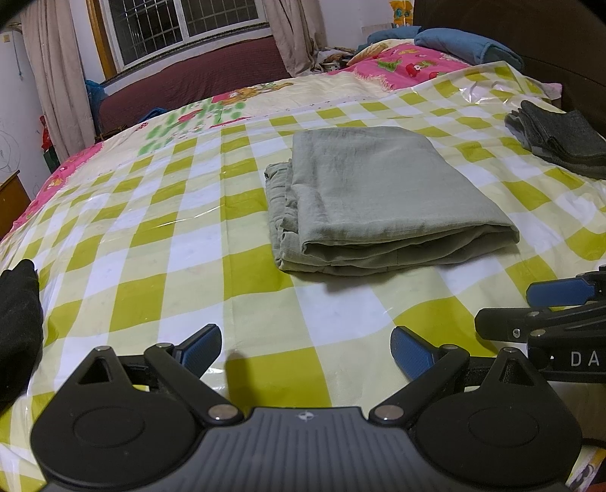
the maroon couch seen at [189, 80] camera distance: 66 in
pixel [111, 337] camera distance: 8 in
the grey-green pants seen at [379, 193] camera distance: 10 in
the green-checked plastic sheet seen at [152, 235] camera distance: 12 in
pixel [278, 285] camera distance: 9 in
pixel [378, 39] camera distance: 40 in
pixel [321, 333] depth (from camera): 7 in
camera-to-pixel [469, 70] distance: 21 in
